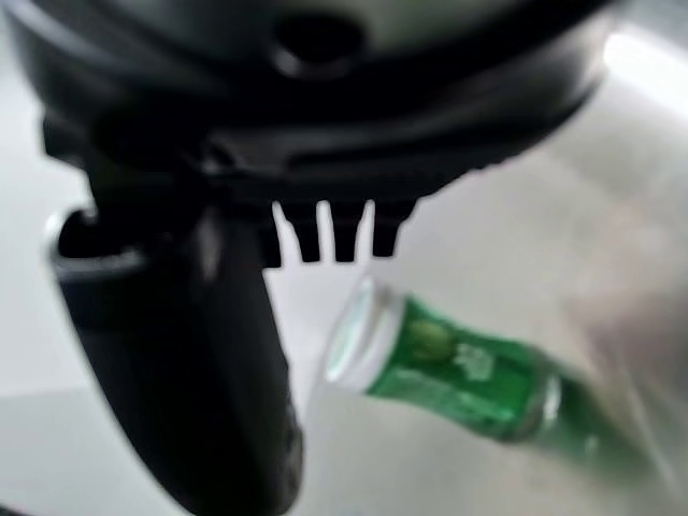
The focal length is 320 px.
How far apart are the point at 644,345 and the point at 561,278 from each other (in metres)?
0.063

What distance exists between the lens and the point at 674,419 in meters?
0.092

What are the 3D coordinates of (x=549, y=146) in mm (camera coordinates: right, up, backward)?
(148, 88, -234)

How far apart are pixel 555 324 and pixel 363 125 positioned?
0.511 feet

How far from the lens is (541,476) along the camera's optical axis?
13.5cm

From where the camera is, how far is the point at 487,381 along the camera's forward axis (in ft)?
0.384

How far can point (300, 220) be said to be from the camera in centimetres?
9.9

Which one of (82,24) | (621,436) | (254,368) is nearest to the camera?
(82,24)

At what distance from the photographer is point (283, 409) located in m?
0.082

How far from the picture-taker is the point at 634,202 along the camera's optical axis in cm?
13.8

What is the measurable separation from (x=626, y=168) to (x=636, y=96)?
4.3 cm

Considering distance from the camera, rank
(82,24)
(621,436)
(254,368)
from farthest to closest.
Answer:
1. (621,436)
2. (254,368)
3. (82,24)

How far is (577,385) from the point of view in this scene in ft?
0.395

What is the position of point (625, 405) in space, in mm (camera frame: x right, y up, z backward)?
(95, -46, -109)

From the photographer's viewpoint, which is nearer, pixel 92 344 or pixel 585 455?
pixel 92 344

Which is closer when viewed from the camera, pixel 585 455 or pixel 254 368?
pixel 254 368

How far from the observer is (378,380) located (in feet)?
0.405

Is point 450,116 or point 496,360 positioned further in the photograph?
point 496,360

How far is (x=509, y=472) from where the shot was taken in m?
0.155

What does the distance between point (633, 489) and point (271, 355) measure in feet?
0.378

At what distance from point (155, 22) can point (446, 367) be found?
0.121m

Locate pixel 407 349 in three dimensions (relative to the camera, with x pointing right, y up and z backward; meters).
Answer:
(0.024, -0.030, -0.122)

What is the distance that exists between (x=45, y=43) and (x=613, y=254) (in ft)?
0.610
